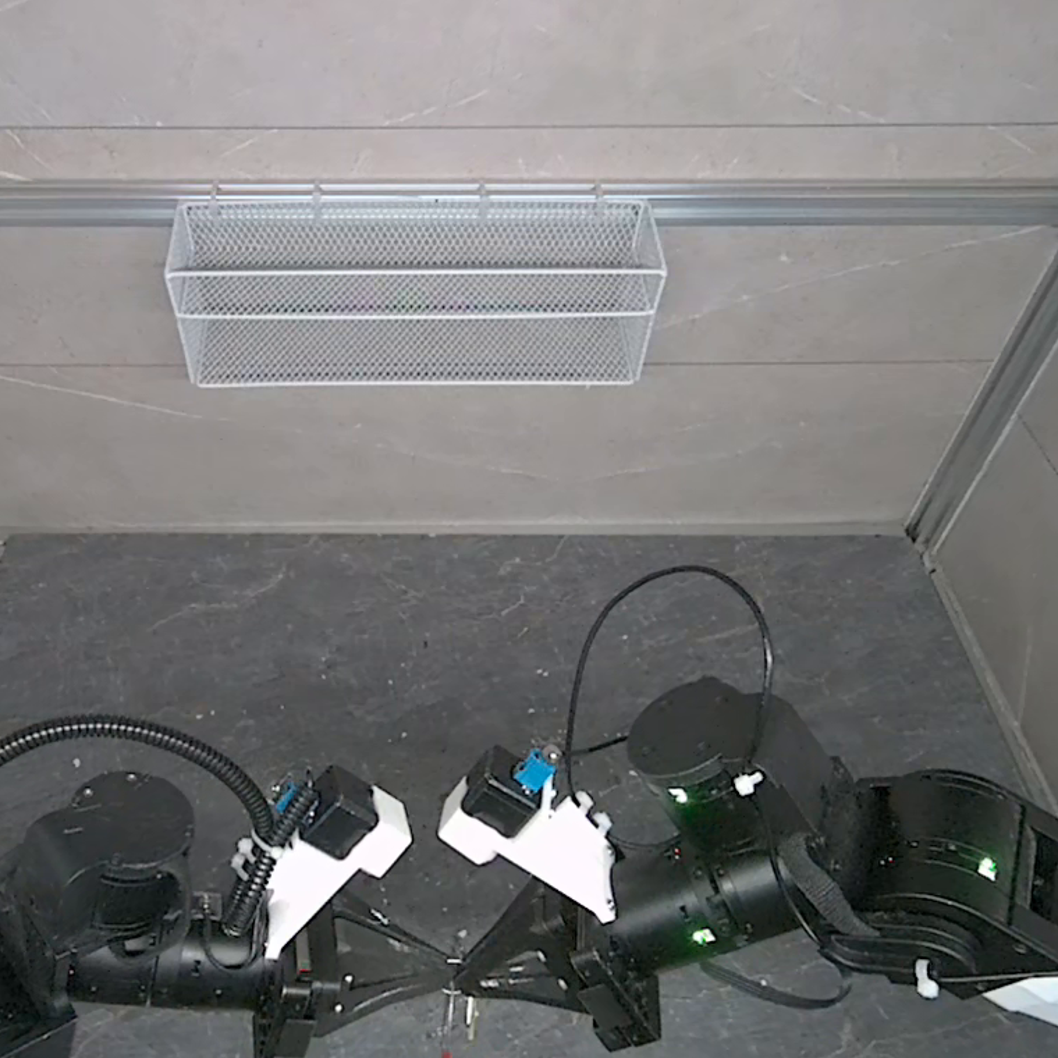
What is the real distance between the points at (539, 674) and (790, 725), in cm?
67.7
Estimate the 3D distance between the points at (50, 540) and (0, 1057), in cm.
88.0
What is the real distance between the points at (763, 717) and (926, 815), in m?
0.08
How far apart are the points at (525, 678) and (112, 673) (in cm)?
44.8
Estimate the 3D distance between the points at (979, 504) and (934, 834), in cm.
94.2
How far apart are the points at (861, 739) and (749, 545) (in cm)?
27.9
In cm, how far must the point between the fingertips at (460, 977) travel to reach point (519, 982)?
3.4
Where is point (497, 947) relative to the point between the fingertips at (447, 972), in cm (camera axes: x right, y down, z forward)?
2.4, -2.2, -2.6
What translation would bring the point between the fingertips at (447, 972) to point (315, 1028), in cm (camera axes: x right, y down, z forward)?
-6.9, 2.1, -2.3
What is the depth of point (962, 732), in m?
1.05
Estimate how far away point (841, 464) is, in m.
1.20
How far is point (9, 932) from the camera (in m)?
0.47
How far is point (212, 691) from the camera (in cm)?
109.0
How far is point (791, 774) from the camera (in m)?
0.41
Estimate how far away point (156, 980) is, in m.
0.48
